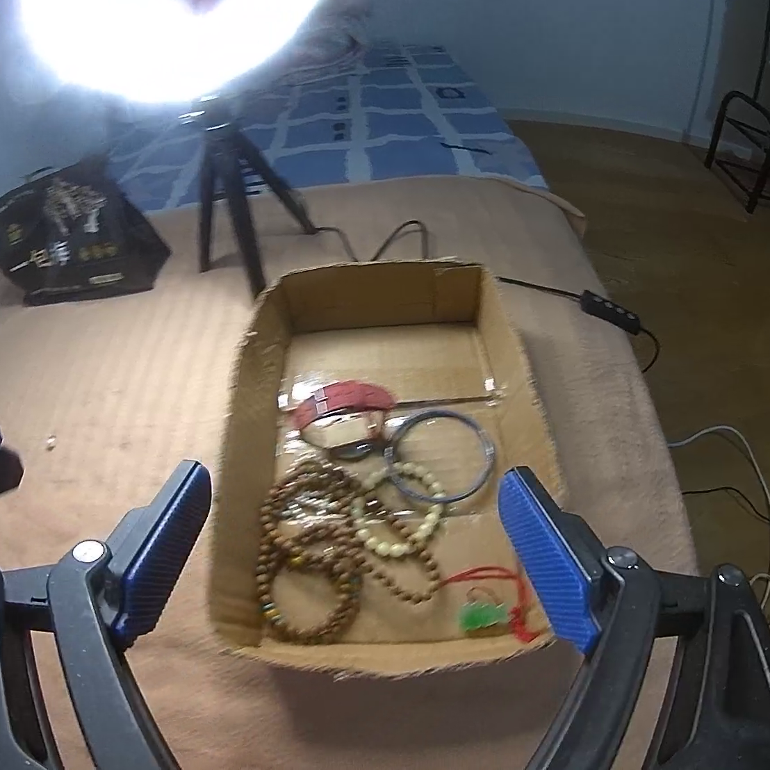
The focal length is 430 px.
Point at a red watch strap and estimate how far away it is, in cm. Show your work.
Location: (340, 395)
Opposite edges: (293, 411), (387, 391)
Size in the image = √((387 - 293)² + (411 - 391)²) = 96 px
Real size ≈ 5.9 cm
Depth = focal length · real size / size in the image = 430 · 5.9 / 96 = 26.4 cm
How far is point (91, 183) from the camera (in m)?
0.358
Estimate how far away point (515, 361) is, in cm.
25.9
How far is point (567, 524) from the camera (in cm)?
8.3
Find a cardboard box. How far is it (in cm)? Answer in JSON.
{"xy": [429, 332], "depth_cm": 34.3}
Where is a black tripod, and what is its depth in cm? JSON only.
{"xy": [228, 153], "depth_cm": 31.9}
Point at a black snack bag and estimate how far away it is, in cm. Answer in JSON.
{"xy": [67, 231], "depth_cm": 39.8}
